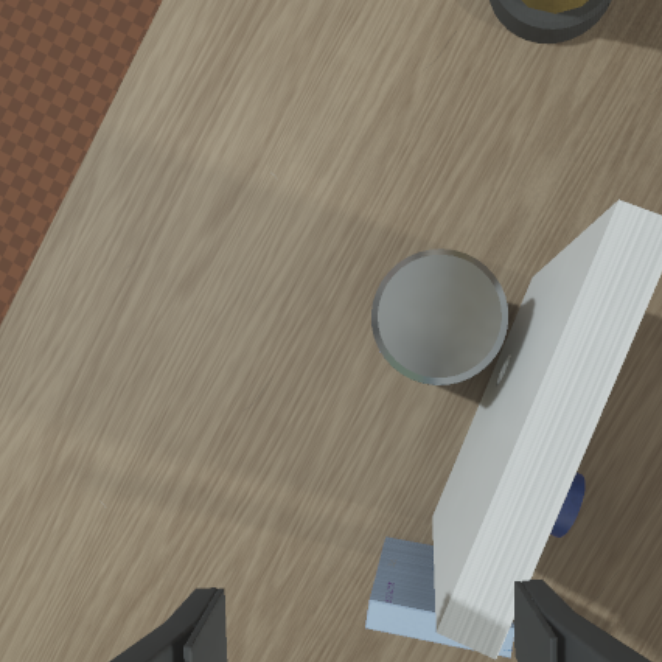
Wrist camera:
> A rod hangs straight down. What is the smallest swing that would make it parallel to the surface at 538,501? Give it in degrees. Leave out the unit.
90
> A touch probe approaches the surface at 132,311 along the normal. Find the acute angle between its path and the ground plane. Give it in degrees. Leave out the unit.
90
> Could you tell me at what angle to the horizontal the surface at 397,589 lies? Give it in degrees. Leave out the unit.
90
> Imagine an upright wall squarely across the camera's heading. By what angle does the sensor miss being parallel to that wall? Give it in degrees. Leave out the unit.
79
